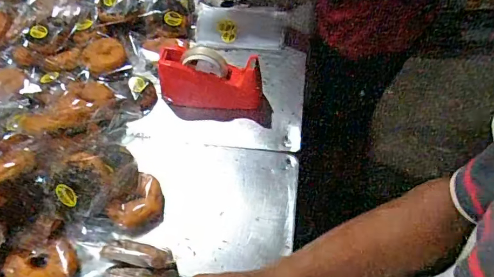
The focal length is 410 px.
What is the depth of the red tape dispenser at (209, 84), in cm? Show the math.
Edges: (158, 74), (262, 85)
True size ~ 20.6 cm
Size in the image = sqrt((262 - 158)**2 + (85 - 74)**2) = 105 px
Distance = focal length * true size / size in the image = 410 * 20.6 / 105 = 80.4 cm
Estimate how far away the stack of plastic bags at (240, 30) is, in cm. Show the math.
Edges: (195, 25), (284, 31)
True size ~ 20.8 cm
Size in the image = sqrt((284 - 195)**2 + (31 - 25)**2) = 89 px
Distance = focal length * true size / size in the image = 410 * 20.8 / 89 = 95.8 cm
